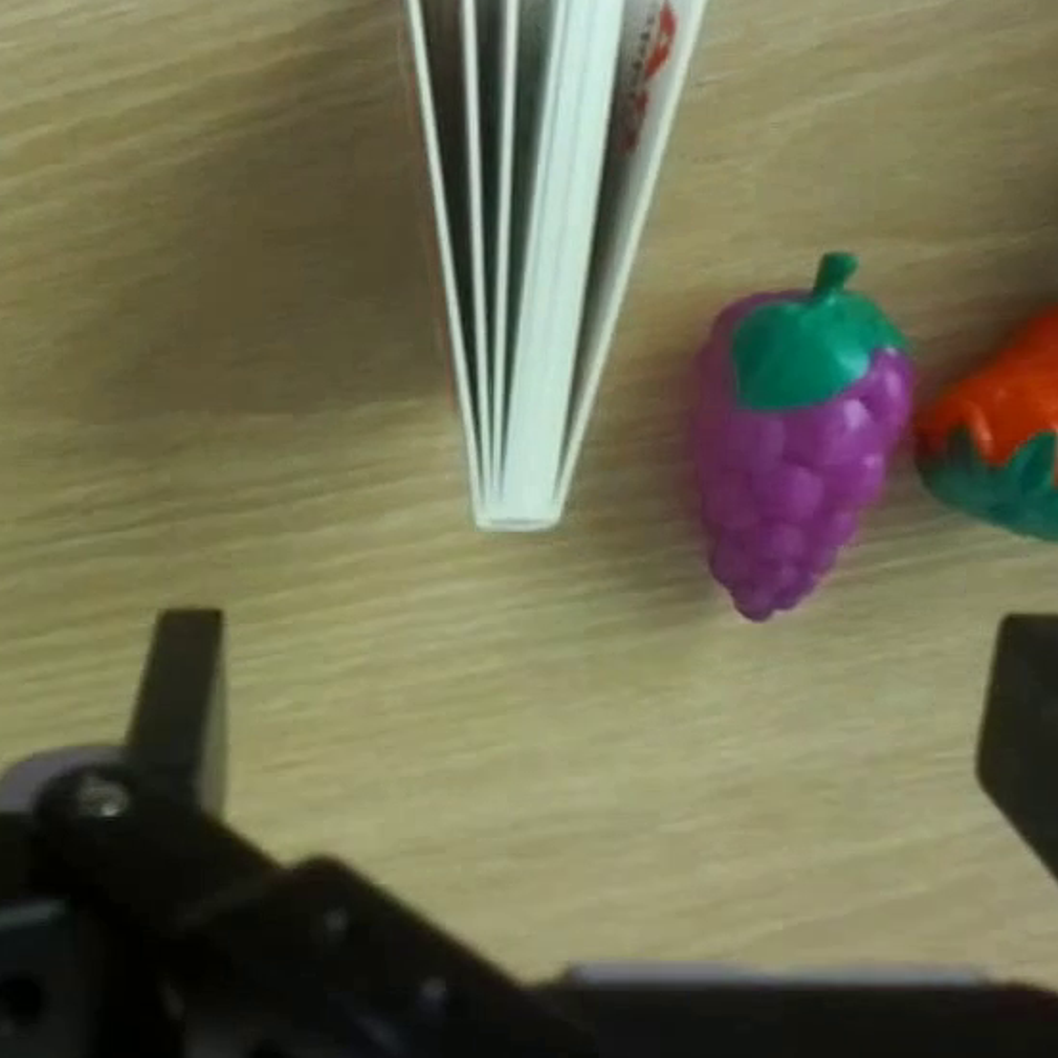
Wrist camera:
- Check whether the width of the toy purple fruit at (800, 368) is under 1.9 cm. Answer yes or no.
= No.
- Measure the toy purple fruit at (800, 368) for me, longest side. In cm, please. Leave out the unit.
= 6.6
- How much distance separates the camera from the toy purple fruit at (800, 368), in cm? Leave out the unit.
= 27.6
